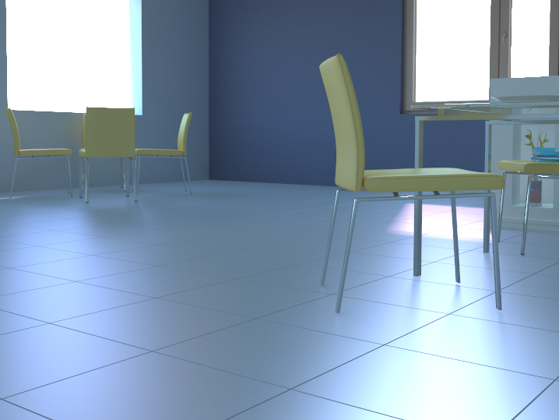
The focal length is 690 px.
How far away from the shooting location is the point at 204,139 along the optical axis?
7913 mm

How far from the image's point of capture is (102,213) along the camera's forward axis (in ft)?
14.5

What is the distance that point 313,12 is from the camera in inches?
273

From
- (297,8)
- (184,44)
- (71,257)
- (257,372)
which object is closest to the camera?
(257,372)

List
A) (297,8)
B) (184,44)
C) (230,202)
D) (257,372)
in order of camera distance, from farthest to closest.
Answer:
1. (184,44)
2. (297,8)
3. (230,202)
4. (257,372)

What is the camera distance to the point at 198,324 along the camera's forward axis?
179cm

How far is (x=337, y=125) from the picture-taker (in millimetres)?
1984

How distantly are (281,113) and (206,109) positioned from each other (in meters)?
1.06

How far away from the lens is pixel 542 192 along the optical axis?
3.53 m

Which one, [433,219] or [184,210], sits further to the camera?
[184,210]

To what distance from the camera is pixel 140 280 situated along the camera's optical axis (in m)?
2.33

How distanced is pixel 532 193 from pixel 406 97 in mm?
3026

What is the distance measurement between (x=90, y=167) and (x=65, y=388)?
563 centimetres

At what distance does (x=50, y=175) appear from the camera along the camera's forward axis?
6.42 meters

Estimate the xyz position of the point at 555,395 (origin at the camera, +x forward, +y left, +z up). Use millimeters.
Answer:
(1279, -513, -344)

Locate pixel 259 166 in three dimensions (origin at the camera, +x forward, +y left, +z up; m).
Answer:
(7.52, 0.21, 0.48)

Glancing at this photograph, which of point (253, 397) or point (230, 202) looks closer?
point (253, 397)

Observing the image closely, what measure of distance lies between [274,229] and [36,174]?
3.45 m

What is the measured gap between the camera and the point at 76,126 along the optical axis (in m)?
6.58

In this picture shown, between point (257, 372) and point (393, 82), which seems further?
point (393, 82)

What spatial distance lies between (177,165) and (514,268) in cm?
551

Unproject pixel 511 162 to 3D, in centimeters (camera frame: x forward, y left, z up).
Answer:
(297, -102, 21)

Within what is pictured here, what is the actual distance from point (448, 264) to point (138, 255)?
1.23m
